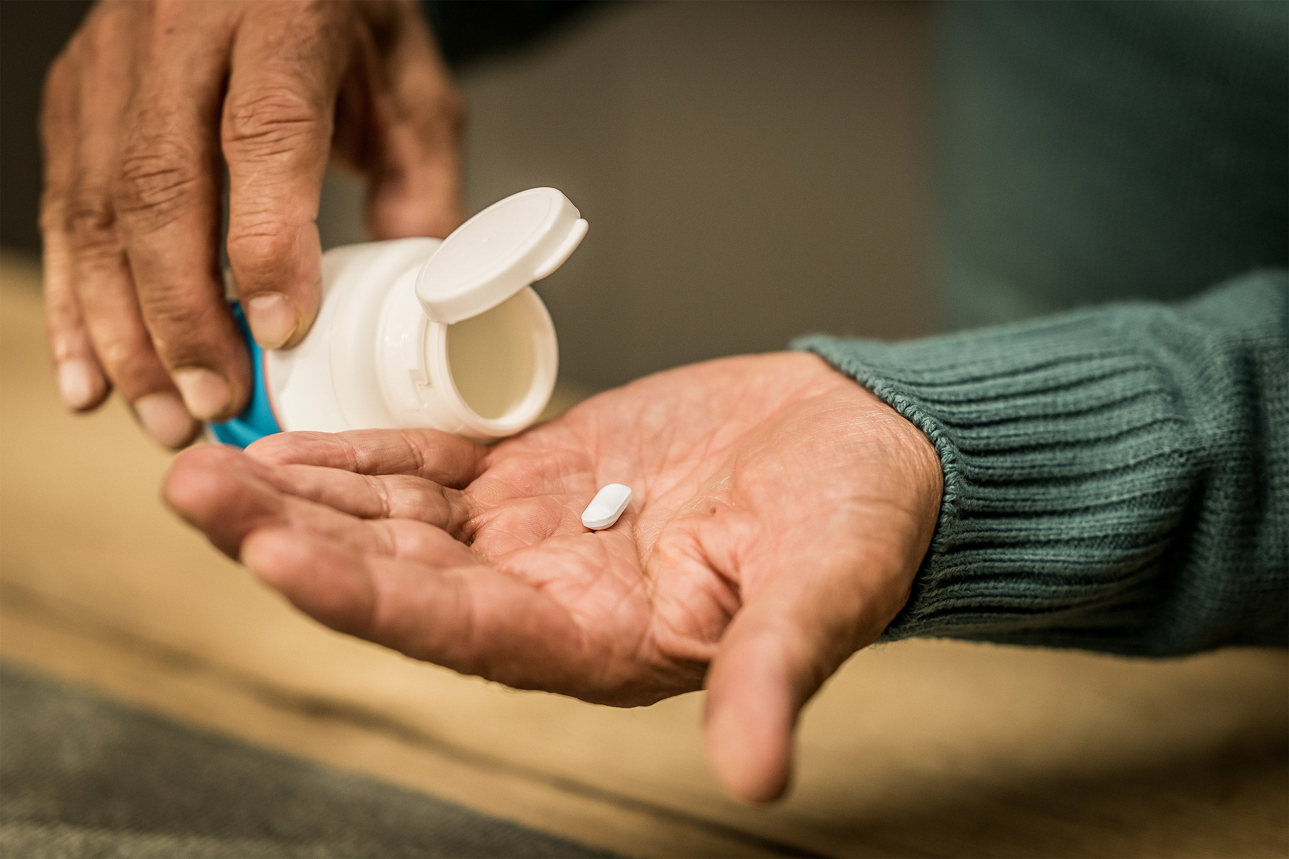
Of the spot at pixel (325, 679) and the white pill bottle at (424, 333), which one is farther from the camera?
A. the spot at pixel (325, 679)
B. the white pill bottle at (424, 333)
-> A
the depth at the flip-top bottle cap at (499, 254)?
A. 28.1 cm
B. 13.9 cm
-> A
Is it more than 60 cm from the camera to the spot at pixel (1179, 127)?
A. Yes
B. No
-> B
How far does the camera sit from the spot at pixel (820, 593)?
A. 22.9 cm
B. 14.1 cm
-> A
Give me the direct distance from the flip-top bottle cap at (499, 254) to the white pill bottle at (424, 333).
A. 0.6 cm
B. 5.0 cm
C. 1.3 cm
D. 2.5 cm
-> D
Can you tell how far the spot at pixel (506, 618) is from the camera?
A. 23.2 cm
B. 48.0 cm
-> A
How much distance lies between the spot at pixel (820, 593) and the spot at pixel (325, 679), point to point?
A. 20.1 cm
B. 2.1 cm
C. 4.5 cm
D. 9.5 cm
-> A
